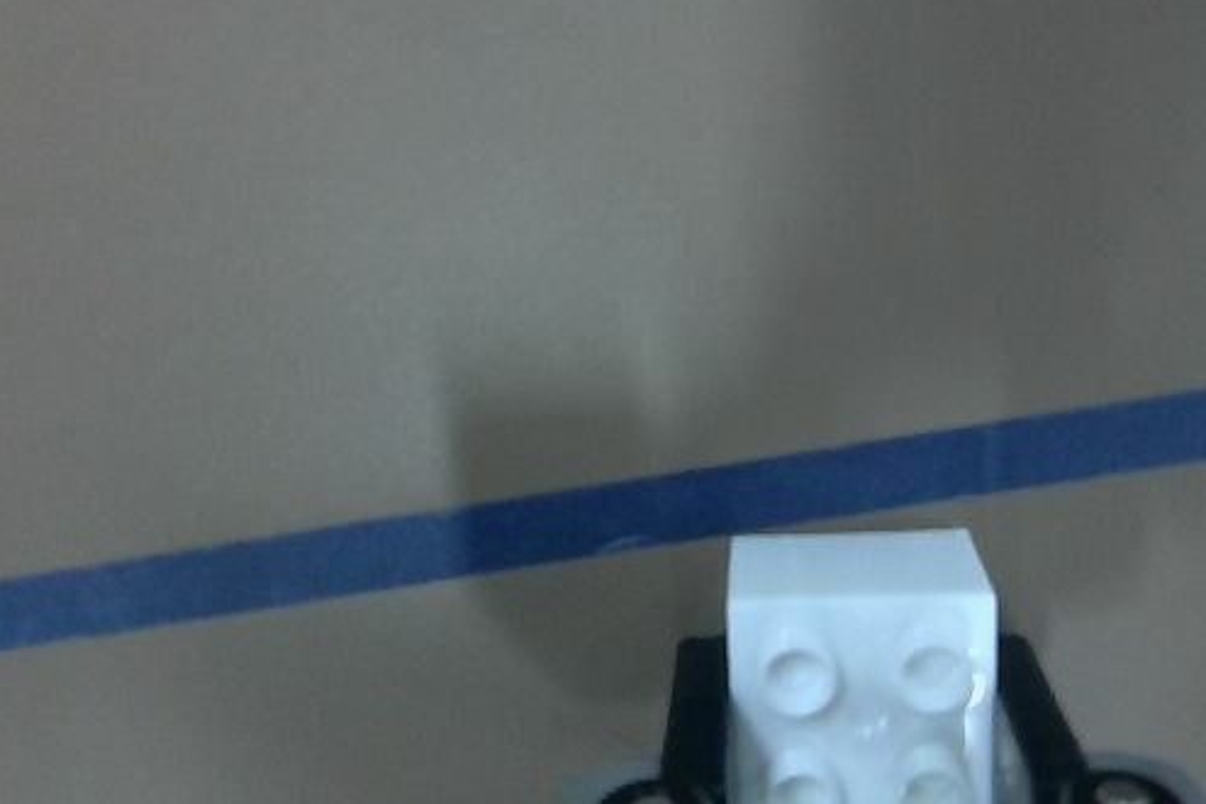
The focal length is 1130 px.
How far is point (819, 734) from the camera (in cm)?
13.9
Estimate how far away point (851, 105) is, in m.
0.146
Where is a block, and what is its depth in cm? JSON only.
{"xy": [858, 632], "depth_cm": 13.8}
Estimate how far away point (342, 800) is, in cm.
16.0
